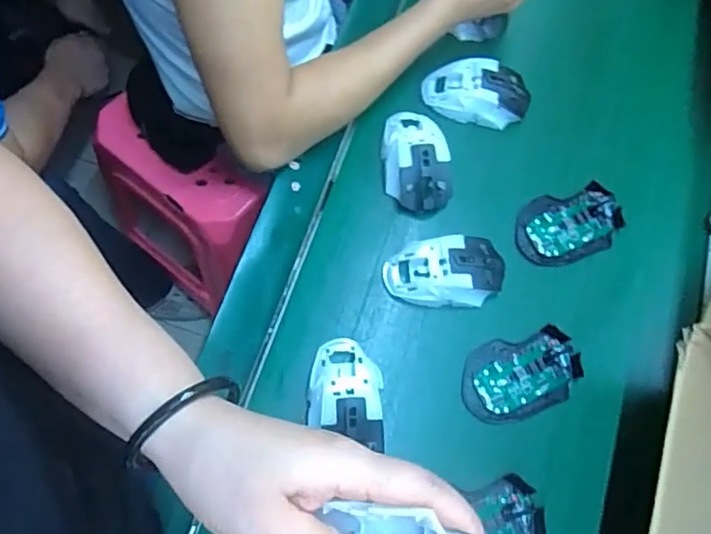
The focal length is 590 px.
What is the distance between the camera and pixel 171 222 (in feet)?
3.04

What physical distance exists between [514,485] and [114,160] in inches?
29.01

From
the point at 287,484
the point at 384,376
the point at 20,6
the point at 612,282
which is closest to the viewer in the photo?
the point at 287,484

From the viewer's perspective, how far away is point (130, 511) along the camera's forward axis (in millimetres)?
357

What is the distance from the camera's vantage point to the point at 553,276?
1.975 feet

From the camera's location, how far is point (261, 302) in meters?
0.57

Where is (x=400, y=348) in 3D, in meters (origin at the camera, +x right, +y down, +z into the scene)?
(0.043, 0.078, 0.563)

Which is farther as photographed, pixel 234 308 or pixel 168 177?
pixel 168 177

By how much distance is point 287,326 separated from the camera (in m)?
0.56

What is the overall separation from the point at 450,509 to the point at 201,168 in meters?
0.76

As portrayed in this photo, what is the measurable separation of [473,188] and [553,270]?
0.395ft

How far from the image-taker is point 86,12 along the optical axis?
1014 millimetres

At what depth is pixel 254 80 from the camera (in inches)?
20.26

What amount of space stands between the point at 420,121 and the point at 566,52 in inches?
8.65

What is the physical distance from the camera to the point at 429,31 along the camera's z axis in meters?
0.58

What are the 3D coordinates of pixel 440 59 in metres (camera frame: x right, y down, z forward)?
(0.095, -0.234, 0.669)

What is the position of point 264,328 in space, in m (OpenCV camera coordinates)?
(-0.086, 0.058, 0.560)

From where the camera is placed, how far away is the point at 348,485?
25.4cm

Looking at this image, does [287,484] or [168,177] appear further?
[168,177]

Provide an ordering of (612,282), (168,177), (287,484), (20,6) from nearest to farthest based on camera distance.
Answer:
1. (287,484)
2. (612,282)
3. (168,177)
4. (20,6)

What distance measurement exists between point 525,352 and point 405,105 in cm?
28.6

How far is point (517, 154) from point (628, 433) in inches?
12.21

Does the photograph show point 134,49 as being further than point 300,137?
Yes
